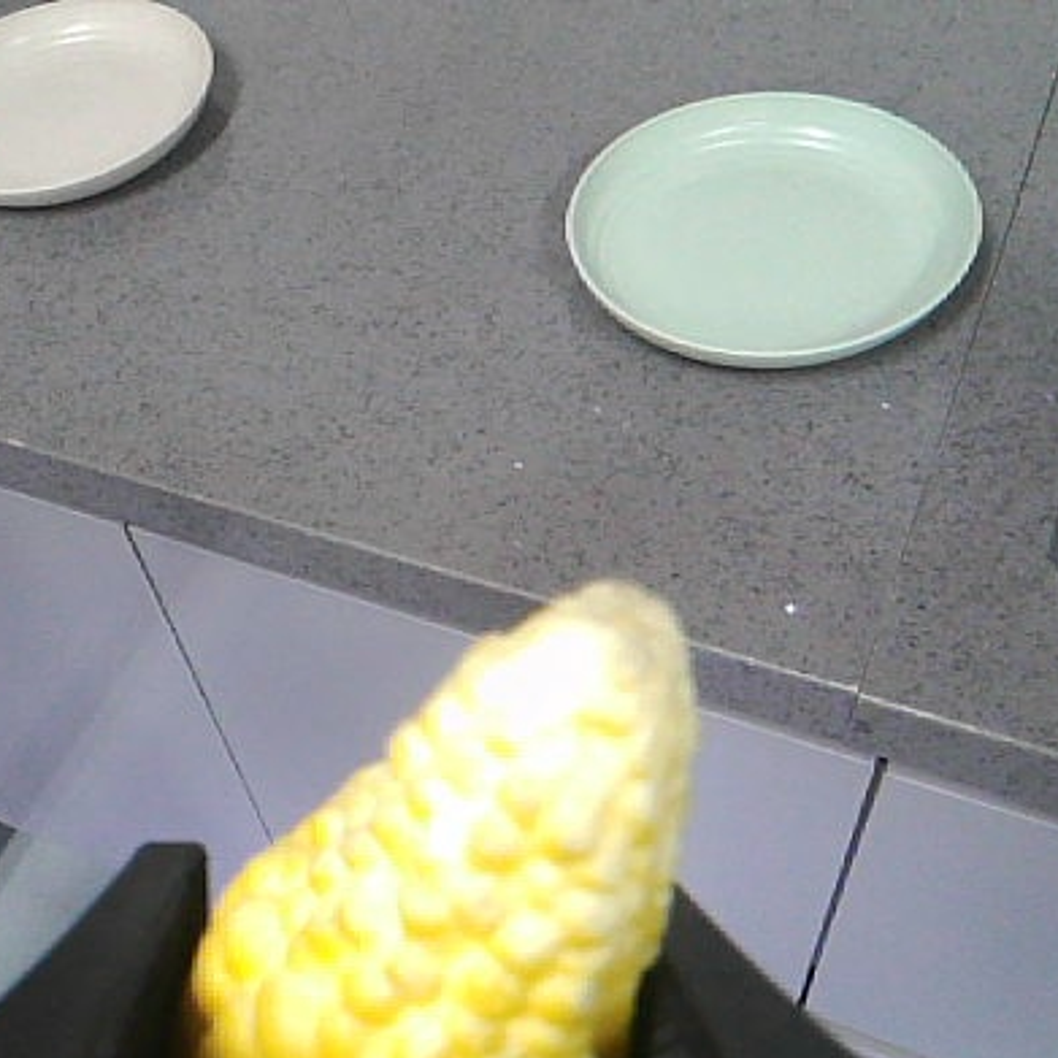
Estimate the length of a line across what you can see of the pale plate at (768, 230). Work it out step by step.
Physical size ≈ 19.4 cm
Edge pixels: (566, 230), (980, 230)
Size in the image = 980 - 566 = 414 px
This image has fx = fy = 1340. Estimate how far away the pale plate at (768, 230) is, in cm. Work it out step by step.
Depth = focal length · physical size / size in the image = 1340 · 19.4 / 414 = 62.8 cm
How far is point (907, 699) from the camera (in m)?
0.532
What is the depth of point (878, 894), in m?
0.660
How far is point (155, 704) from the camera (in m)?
0.914
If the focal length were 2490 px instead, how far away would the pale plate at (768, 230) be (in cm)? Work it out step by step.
Depth = focal length · physical size / size in the image = 2490 · 19.4 / 414 = 116.7 cm
